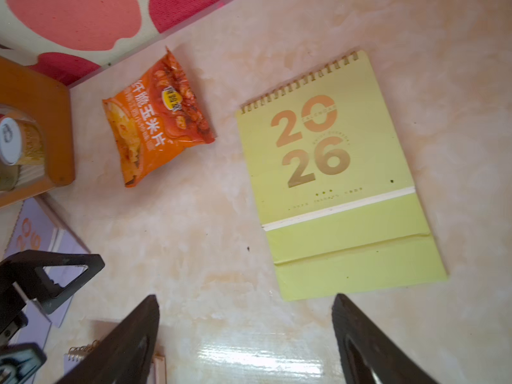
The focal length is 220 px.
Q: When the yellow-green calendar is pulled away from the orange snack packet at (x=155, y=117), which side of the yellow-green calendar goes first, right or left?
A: right
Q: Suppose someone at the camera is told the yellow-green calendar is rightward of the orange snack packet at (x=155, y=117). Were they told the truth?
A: yes
